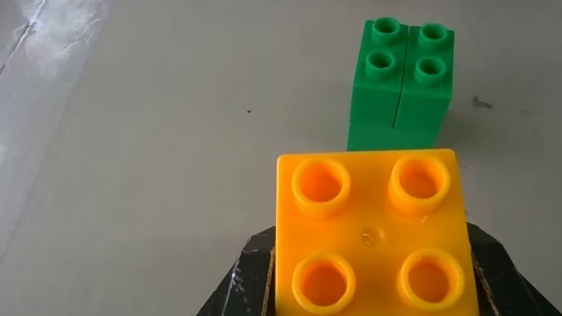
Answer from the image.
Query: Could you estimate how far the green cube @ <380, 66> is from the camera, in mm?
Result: 135 mm
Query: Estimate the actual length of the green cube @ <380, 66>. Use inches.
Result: 1.4 in
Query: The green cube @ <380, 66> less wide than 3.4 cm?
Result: yes
